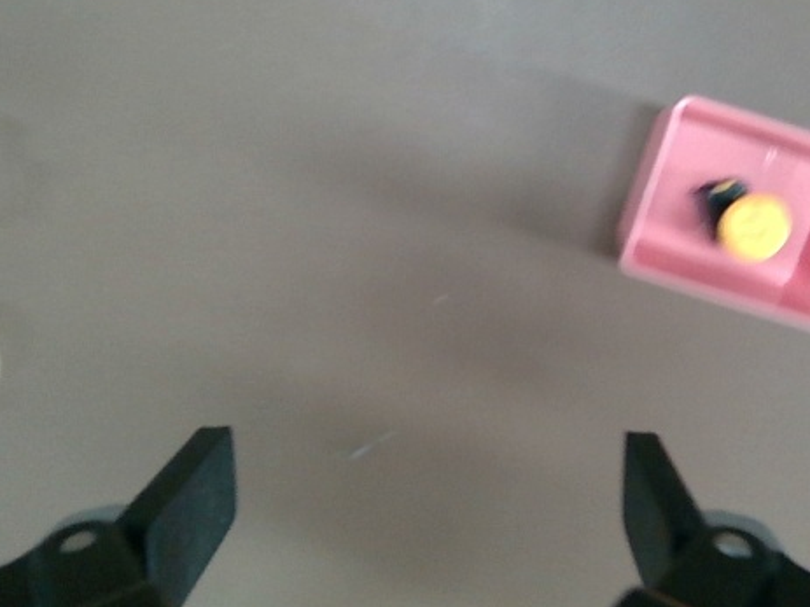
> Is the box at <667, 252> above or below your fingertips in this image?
above
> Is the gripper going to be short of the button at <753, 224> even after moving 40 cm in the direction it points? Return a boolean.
false
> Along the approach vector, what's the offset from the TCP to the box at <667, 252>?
30 cm
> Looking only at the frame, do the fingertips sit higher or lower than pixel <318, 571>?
higher
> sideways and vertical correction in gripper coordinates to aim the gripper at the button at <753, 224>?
17 cm right; 2 cm up
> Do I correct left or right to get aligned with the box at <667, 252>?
right
